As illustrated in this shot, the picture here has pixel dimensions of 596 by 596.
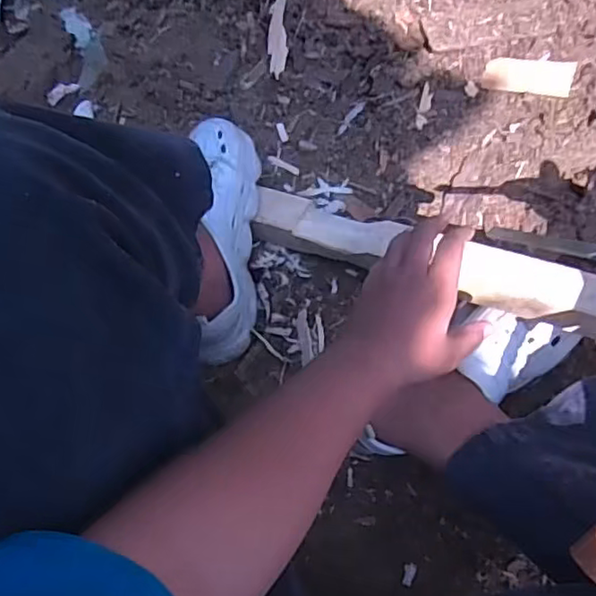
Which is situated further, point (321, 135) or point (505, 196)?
point (321, 135)

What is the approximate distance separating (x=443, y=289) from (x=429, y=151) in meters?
0.311

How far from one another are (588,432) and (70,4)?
1296 millimetres

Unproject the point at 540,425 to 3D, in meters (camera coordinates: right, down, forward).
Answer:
(0.207, 0.109, 0.523)

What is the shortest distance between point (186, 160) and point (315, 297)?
258 mm

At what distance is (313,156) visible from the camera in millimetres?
814

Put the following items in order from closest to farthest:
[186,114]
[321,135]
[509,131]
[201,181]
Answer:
[201,181]
[509,131]
[321,135]
[186,114]

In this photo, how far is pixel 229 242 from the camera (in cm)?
69.2

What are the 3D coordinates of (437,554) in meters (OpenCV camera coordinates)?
(0.138, 0.254, 0.601)

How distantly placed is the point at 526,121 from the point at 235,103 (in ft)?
1.350

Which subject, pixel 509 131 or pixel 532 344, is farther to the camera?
pixel 509 131

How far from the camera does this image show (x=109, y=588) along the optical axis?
246mm

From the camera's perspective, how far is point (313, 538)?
0.583 meters

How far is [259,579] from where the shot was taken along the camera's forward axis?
315 millimetres

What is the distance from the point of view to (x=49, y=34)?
1306 mm

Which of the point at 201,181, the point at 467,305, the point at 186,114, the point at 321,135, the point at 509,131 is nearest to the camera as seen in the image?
the point at 201,181

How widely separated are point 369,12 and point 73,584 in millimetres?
814

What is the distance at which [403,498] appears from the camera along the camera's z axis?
64.3 cm

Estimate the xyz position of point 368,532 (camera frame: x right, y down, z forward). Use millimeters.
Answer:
(70, 233, 603)

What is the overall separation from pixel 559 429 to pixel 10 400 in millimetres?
433

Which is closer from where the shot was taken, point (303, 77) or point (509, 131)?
point (509, 131)

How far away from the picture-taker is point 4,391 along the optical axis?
26.9cm

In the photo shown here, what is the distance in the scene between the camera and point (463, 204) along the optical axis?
2.297 feet
